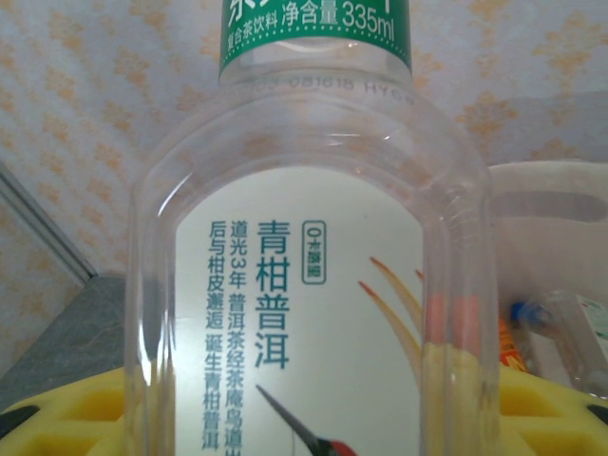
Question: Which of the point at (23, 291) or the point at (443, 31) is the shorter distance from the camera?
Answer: point at (443, 31)

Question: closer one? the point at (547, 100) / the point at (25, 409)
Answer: point at (25, 409)

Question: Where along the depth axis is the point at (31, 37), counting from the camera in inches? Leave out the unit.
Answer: 19.9

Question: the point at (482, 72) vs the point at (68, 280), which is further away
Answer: point at (68, 280)

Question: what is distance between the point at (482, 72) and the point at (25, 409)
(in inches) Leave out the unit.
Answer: 16.8

